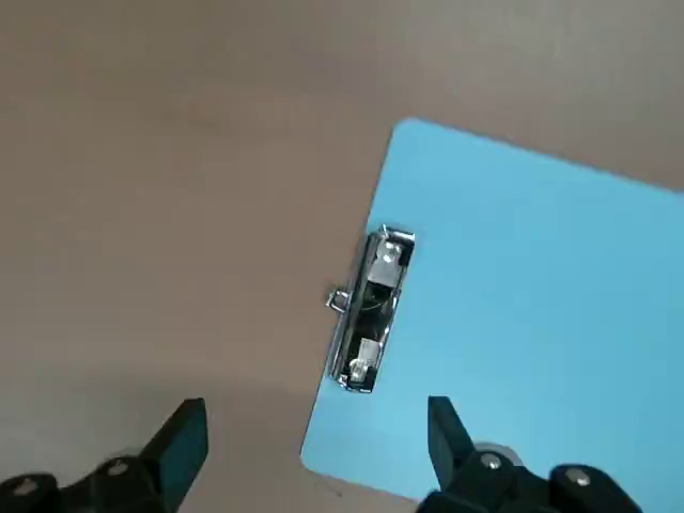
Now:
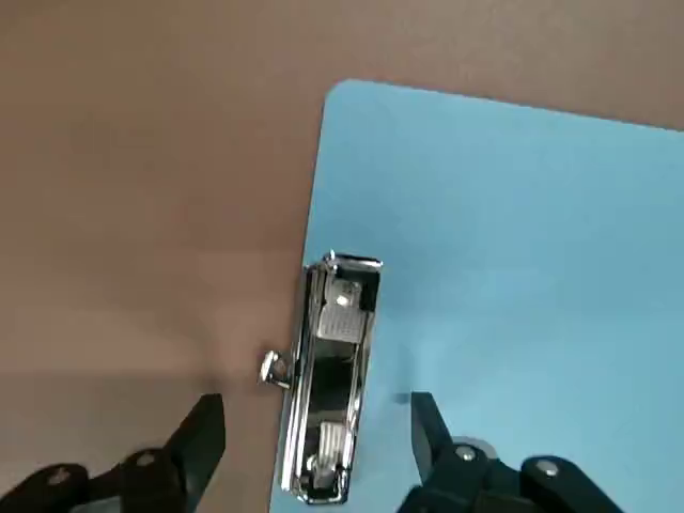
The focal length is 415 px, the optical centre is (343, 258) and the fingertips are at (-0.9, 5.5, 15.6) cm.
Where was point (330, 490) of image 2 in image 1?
[362, 383]
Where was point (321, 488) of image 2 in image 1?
[356, 382]
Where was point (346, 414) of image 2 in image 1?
[379, 333]
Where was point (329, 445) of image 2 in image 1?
[365, 354]
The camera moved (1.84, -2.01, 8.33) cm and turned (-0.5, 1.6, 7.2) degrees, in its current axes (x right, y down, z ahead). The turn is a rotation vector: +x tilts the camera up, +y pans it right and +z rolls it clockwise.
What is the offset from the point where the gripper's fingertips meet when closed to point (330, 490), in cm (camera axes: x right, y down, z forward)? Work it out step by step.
In image 1: (362, 383)
Lens distortion: small
Without the rotation = (362, 383) rotated by (0.5, -1.6, -7.2) degrees = (366, 376)
Disparity in y = 376 - 490 = -114 px
Pixels from centre = 376 - 258 = 118 px
Depth = (focal length × move down - pixels from centre × move ahead) / disparity = (415 × (-2.01) - 118 × 8.33) / (-114) = (-834.15 - 982.94) / (-114) = -1817.09 / (-114) = 15.9 cm
Right of the camera = (x - centre x) × depth / focal length = (330 - 343) × 15.9 / 415 = -0.5 cm
Down from the camera = (y - centre y) × depth / focal length = (490 - 258) × 15.9 / 415 = 8.9 cm
From the fingertips = (right, down, depth) - fingertips = (-0.5, 8.9, 15.9) - (-0.9, 5.5, 15.6) = (0.4, 3.4, 0.3) cm
Between the fingers? no
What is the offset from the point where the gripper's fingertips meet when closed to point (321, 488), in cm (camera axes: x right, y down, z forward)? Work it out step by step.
In image 1: (356, 382)
Lens distortion: small
Without the rotation = (356, 382) rotated by (0.5, -1.6, -7.2) degrees = (360, 376)
Disparity in y = 376 - 488 = -112 px
Pixels from centre = 376 - 258 = 118 px
Depth = (focal length × move down - pixels from centre × move ahead) / disparity = (415 × (-2.01) - 118 × 8.33) / (-112) = (-834.15 - 982.94) / (-112) = -1817.09 / (-112) = 16.2 cm
Right of the camera = (x - centre x) × depth / focal length = (321 - 343) × 16.2 / 415 = -0.9 cm
Down from the camera = (y - centre y) × depth / focal length = (488 - 258) × 16.2 / 415 = 9.0 cm
From the fingertips = (right, down, depth) - fingertips = (-0.9, 9.0, 16.2) - (-0.9, 5.5, 15.6) = (0.0, 3.5, 0.6) cm
Between the fingers? no
